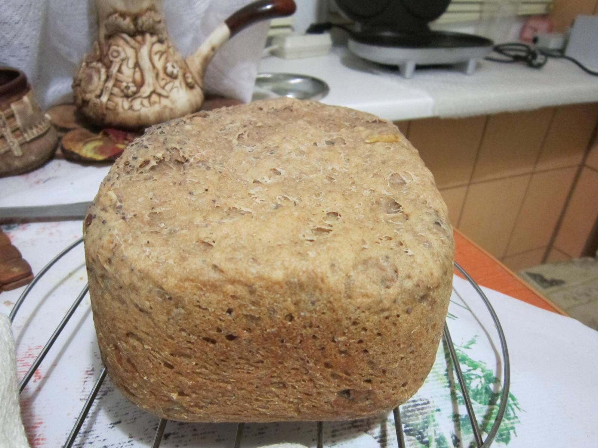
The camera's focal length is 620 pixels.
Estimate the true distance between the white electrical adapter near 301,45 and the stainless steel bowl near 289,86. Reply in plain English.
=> Roughly 0.151 m.
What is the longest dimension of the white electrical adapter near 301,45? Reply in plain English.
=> Probably 0.106 m.
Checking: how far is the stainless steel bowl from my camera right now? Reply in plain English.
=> Around 0.951 m.
